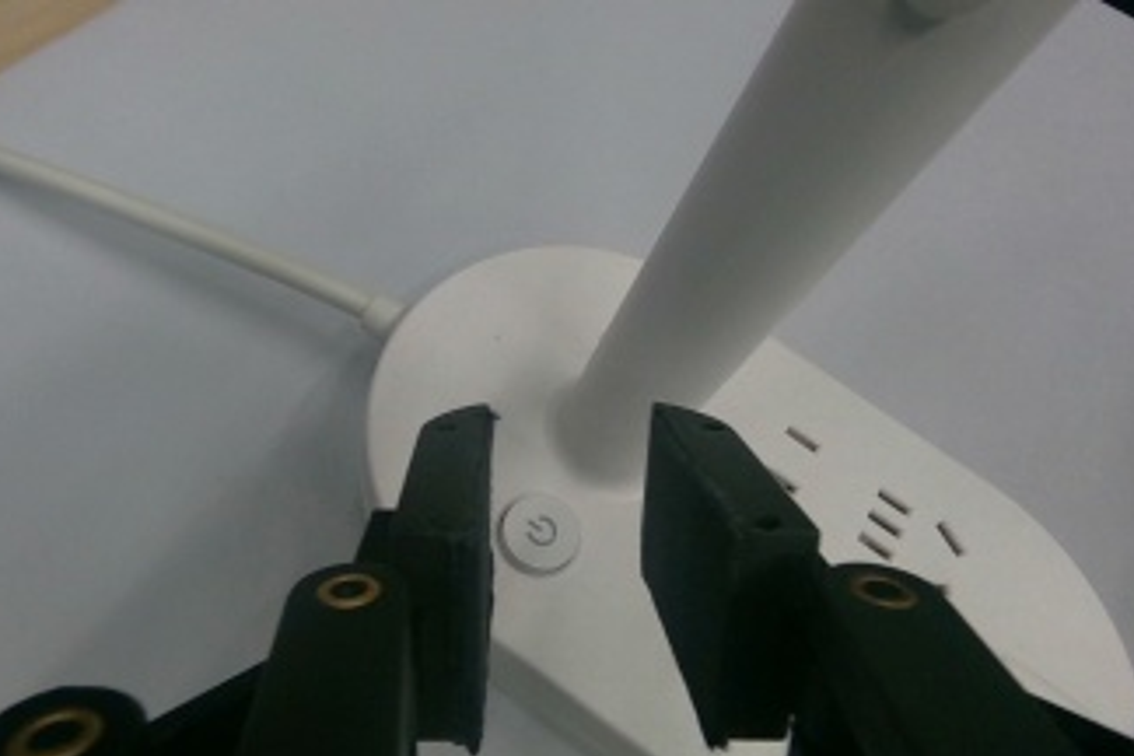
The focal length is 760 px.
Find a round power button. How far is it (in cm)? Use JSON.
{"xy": [540, 533], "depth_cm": 14.8}
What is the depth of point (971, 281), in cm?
24.6
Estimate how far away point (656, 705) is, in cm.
14.0
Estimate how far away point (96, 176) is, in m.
0.202
